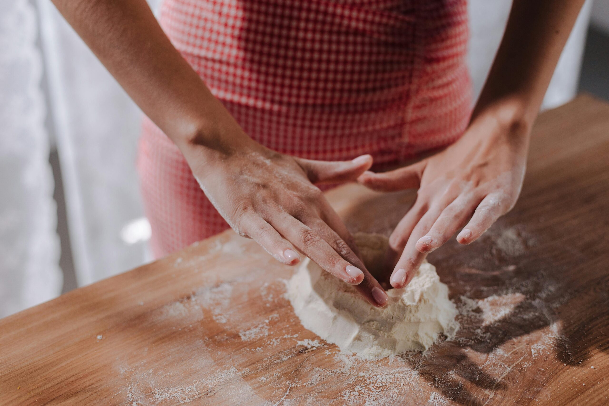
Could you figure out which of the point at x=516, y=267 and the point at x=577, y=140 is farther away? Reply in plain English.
The point at x=577, y=140 is further away.
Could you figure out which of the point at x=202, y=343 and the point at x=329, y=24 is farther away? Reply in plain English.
The point at x=329, y=24 is further away.
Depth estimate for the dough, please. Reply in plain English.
533 mm.
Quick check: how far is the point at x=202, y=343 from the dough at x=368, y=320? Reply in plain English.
Roughly 128 mm in a straight line.
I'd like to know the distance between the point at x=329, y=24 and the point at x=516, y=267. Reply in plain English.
Roughly 270 mm.
